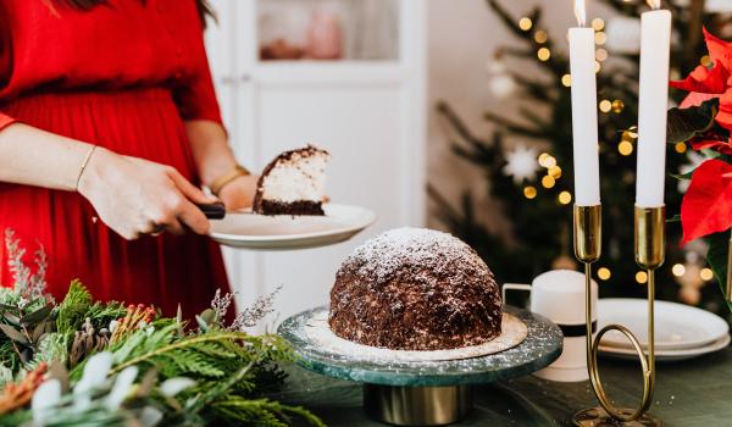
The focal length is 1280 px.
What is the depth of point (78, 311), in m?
1.314
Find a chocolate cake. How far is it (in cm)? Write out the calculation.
Position in the image: (415, 293)
Opposite edges: (331, 290), (499, 297)
Apparent span = √((499 - 331)² + (297 - 290)²) = 168 px
Actual span ≈ 18.2 cm
Depth = focal length · actual span / apparent span = 1280 · 18.2 / 168 = 138.7 cm
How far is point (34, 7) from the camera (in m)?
1.571
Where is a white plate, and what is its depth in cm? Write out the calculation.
Position in the image: (290, 228)
Opposite edges: (211, 234), (375, 220)
Apparent span = √((375 - 211)² + (234 - 220)²) = 165 px
Actual span ≈ 21.8 cm
Depth = focal length · actual span / apparent span = 1280 · 21.8 / 165 = 169.1 cm
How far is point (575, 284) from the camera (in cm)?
148.8
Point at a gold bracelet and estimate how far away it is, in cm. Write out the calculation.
Position in the image: (84, 166)
Opposite edges: (75, 190), (93, 145)
Apparent span = √((93 - 75)² + (190 - 145)²) = 48 px
Actual span ≈ 5.9 cm
Depth = focal length · actual span / apparent span = 1280 · 5.9 / 48 = 157.3 cm
